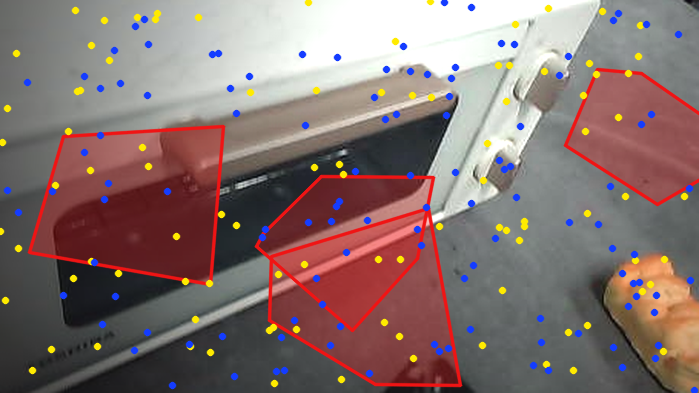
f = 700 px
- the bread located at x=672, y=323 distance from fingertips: 40.6 centimetres
